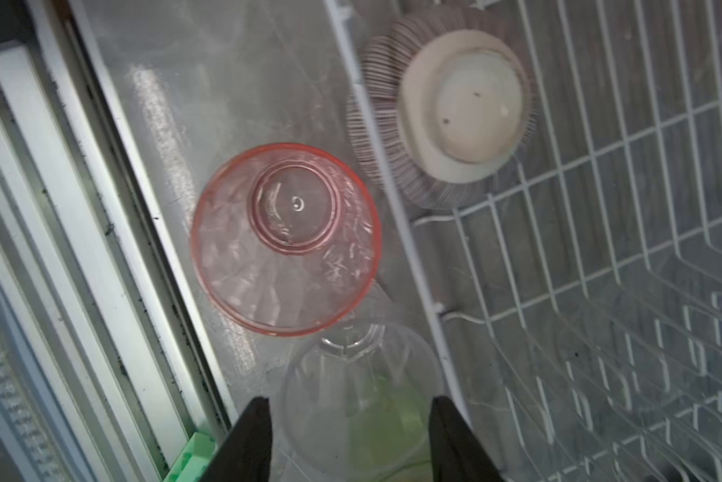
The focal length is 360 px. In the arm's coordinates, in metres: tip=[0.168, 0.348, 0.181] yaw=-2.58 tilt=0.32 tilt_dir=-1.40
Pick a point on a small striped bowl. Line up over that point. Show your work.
Small striped bowl: at (462, 109)
Where the gripper would land: (324, 242)
Gap right in the picture ≈ 0.062 m
Gap up in the picture ≈ 0.080 m
Picture right, in the arm's axes = (cos(yaw), sin(yaw)) = (cos(-2.58), sin(-2.58)) = (-0.846, -0.533)
Picture up, in the arm's axes = (-sin(yaw), cos(yaw)) = (0.533, -0.846)
Move = gap right · picture right + gap up · picture up = 0.062 · (-0.846, -0.533) + 0.080 · (0.533, -0.846) = (-0.010, -0.101) m
Goal = tip + move = (0.168, 0.348) + (-0.010, -0.101) = (0.158, 0.247) m
Length of the move = √((-0.010)² + (-0.101)²) = 0.101 m
Already lined up (within 0.02 m)? 0.101 ≥ 0.02, so no
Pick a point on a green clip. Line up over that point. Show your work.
Green clip: at (183, 477)
Where the gripper would land: (324, 242)
Gap right in the picture ≈ -0.102 m
Gap up in the picture ≈ -0.151 m
Picture right, in the arm's axes = (cos(yaw), sin(yaw)) = (cos(-2.58), sin(-2.58)) = (-0.846, -0.533)
Picture up, in the arm's axes = (-sin(yaw), cos(yaw)) = (0.533, -0.846)
Move = gap right · picture right + gap up · picture up = -0.102 · (-0.846, -0.533) + (-0.151) · (0.533, -0.846) = (0.006, 0.182) m
Goal = tip + move = (0.168, 0.348) + (0.006, 0.182) = (0.174, 0.530) m
Length of the move = √(0.006² + 0.182²) = 0.182 m
Already lined up (within 0.02 m)? 0.182 ≥ 0.02, so no
